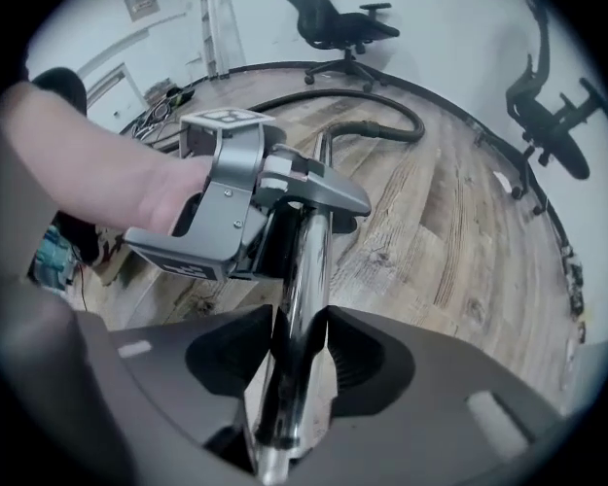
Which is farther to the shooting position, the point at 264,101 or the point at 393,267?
the point at 264,101

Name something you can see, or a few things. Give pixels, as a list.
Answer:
- white wall (447, 41)

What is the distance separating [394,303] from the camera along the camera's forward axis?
0.764ft

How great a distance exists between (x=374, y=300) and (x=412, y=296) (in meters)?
0.081

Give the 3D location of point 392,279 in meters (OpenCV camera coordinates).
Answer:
(0.164, 0.069, 0.248)

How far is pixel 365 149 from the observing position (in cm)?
37.7

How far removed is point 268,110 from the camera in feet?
1.658

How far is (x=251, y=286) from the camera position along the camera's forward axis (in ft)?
0.830

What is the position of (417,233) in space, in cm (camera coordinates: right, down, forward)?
(24.9, -1.8, 27.7)

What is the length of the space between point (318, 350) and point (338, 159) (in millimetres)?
413

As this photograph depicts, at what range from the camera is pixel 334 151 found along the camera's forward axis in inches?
14.72

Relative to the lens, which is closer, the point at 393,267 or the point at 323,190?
the point at 323,190

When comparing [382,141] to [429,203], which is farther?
[382,141]

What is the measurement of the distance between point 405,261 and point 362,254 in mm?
91

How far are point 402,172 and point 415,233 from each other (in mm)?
189

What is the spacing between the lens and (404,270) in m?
0.253

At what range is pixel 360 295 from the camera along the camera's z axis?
242mm

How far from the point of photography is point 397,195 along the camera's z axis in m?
0.313
